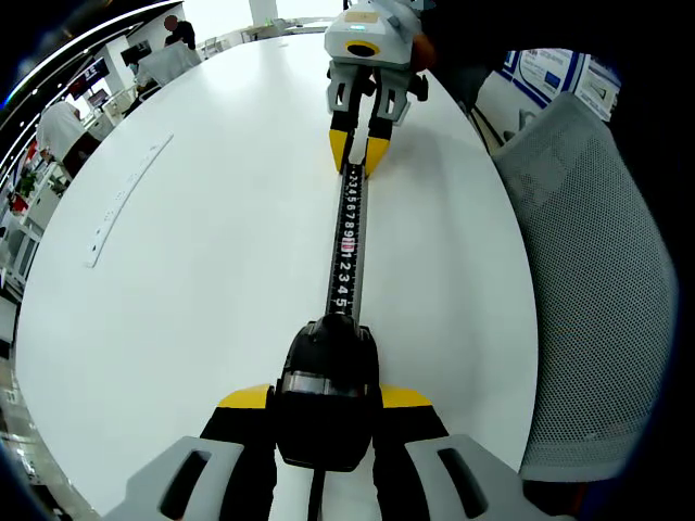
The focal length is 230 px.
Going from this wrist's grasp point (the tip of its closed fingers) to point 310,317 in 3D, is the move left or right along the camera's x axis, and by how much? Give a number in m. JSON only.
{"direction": "left", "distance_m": 0.023}

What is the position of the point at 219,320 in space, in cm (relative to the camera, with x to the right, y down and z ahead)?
(-9.9, 3.8, 17.8)

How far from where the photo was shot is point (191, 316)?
17.9cm

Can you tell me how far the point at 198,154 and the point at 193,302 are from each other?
248 millimetres

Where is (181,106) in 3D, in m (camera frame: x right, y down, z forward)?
(-0.430, -0.476, 0.405)

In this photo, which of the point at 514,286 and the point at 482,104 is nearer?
the point at 514,286

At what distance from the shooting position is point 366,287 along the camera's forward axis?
188mm

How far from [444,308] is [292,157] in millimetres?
239

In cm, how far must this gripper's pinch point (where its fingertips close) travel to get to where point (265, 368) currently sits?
7.6

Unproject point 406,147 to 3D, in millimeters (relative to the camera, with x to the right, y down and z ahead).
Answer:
(95, -172, 262)

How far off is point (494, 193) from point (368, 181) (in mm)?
171

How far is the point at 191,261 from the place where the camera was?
20.2 centimetres

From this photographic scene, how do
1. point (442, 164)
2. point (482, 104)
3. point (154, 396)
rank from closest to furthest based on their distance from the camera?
point (154, 396) → point (442, 164) → point (482, 104)

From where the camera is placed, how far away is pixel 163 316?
0.588 feet

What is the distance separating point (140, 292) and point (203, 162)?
0.202 meters

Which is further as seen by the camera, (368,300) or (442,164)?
(442,164)

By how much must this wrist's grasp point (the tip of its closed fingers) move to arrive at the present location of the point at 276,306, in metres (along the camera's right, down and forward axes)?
(-0.051, -0.034, 0.067)

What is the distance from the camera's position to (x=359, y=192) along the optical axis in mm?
219

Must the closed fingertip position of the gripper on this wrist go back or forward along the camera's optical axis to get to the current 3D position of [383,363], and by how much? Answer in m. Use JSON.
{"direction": "forward", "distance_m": 0.048}

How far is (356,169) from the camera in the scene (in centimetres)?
22.9

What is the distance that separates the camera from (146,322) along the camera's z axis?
176 mm

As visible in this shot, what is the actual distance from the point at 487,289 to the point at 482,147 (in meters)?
0.260

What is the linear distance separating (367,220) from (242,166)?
177mm

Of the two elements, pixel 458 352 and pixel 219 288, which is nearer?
pixel 458 352

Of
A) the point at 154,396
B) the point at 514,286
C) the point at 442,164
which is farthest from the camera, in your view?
the point at 442,164

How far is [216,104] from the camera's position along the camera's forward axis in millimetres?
365

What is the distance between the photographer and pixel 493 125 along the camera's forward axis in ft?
4.963
